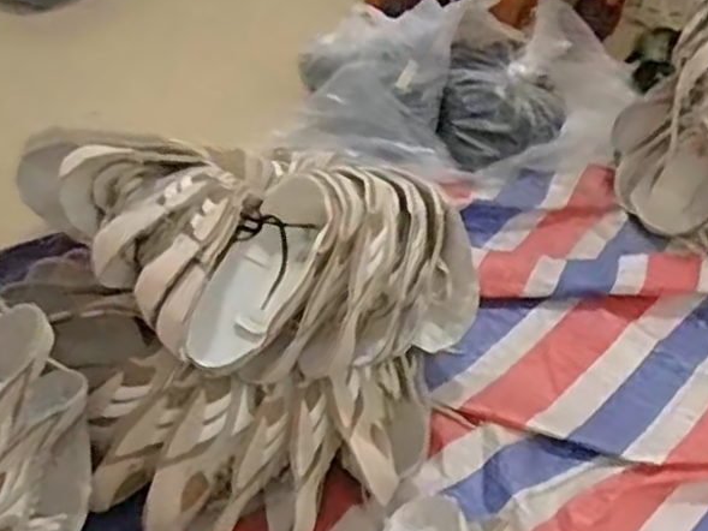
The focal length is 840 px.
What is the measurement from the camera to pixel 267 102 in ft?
7.211

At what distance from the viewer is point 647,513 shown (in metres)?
0.992

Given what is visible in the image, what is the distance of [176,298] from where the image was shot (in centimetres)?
81.5

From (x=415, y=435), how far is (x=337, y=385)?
0.131 meters

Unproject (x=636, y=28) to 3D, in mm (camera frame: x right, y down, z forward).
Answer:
(575, -476, 1857)

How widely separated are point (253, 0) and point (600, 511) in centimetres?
152.2

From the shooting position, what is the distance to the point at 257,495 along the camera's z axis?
3.010 feet

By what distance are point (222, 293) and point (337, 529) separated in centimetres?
29.3

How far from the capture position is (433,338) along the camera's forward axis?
997mm

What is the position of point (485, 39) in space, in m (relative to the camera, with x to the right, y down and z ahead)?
(0.227, -0.393, 1.582)

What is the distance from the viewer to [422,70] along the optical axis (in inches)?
56.96

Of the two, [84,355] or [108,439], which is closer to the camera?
[108,439]

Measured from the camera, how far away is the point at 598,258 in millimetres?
1271

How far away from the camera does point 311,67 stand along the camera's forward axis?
138.2 cm

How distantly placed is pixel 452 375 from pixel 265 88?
1271 millimetres

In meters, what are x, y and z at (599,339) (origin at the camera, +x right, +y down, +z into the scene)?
(0.339, 0.109, 1.195)

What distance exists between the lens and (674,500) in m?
1.006

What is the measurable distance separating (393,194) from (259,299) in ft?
0.617

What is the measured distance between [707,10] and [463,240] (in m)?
0.566
